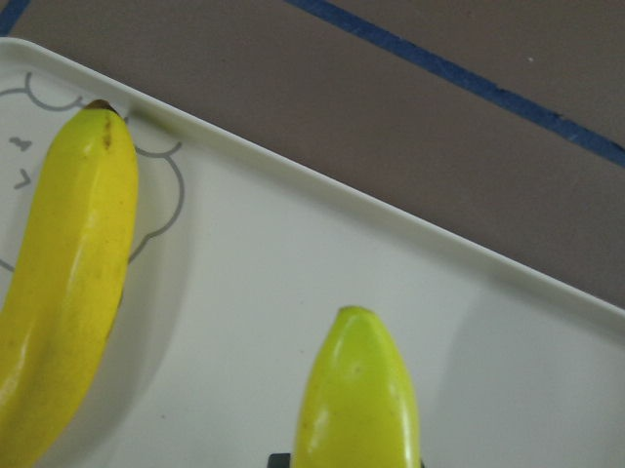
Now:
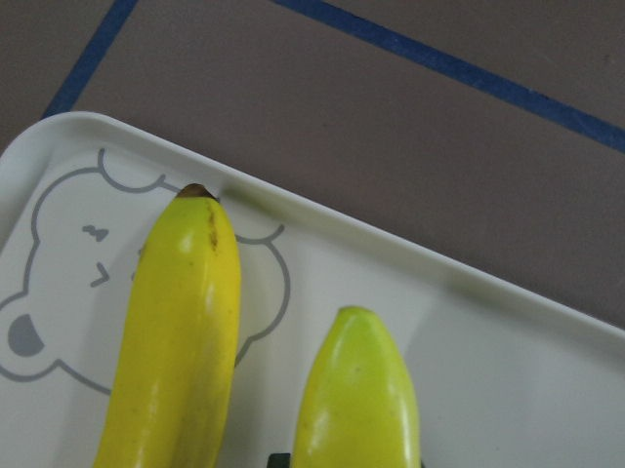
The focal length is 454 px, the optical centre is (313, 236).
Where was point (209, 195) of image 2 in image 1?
[110, 108]
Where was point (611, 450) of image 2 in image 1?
[442, 336]
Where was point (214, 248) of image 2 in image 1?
[107, 147]
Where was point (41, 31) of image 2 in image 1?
out of view
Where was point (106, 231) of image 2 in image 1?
[30, 143]
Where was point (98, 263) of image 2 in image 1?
[21, 169]
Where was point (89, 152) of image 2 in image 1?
[18, 75]
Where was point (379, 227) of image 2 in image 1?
[264, 148]
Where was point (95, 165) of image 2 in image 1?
[22, 86]
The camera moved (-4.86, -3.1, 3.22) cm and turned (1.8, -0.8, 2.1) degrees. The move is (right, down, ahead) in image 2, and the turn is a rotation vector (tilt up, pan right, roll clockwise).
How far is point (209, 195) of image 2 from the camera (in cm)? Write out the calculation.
In image 1: (110, 108)
Lens distortion: small
Without the rotation = (110, 108) rotated by (-1.8, 0.8, -2.1) degrees = (115, 131)
Parallax in x = 115 - 209 = -94 px
Pixels from centre = 115 - 313 = -198 px
Depth = (focal length × move right - pixels from centre × move ahead) / parallax = (454 × (-4.86) - (-198) × 3.22) / (-94) = (-2206.44 - (-637.56)) / (-94) = -1568.88 / (-94) = 16.7 cm
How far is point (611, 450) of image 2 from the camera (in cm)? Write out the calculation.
In image 1: (442, 336)
Lens distortion: small
Without the rotation = (442, 336) rotated by (-1.8, 0.8, -2.1) degrees = (454, 347)
Parallax in x = 454 - 611 = -157 px
Pixels from centre = 454 - 313 = 141 px
Depth = (focal length × move right - pixels from centre × move ahead) / parallax = (454 × (-4.86) - 141 × 3.22) / (-157) = (-2206.44 - 454.02) / (-157) = -2660.46 / (-157) = 16.9 cm
